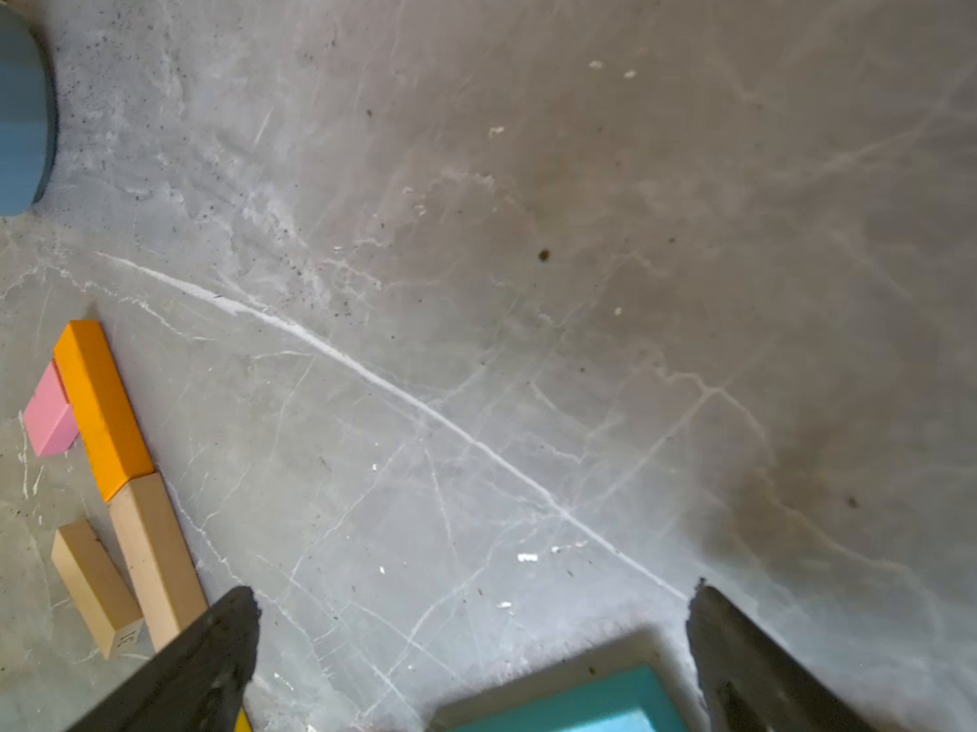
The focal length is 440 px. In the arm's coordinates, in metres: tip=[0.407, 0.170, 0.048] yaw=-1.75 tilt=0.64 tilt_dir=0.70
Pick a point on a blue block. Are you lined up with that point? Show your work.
Blue block: at (563, 717)
Going straight down, the gripper lands at: (536, 536)
Offset right in the picture ≈ 0.011 m
Offset up in the picture ≈ -0.041 m
Picture right, in the arm's axes = (cos(yaw), sin(yaw)) = (cos(-1.75), sin(-1.75)) = (-0.178, -0.984)
Picture up, in the arm's axes = (-sin(yaw), cos(yaw)) = (0.984, -0.178)
Move = offset right · picture right + offset up · picture up = 0.011 · (-0.178, -0.984) + (-0.041) · (0.984, -0.178) = (-0.042, -0.004) m
Goal = tip + move = (0.407, 0.170) + (-0.042, -0.004) = (0.365, 0.166) m
Length of the move = √((-0.042)² + (-0.004)²) = 0.042 m
Lined up (within 0.02 m)? 0.042 ≥ 0.02, so no
